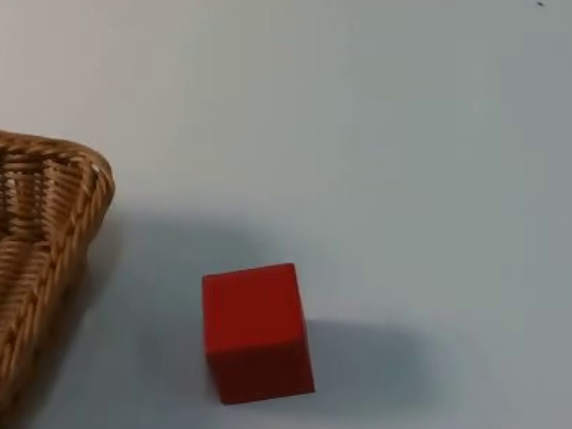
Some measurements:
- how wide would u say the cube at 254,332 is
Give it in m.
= 0.049
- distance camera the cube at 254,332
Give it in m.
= 0.423
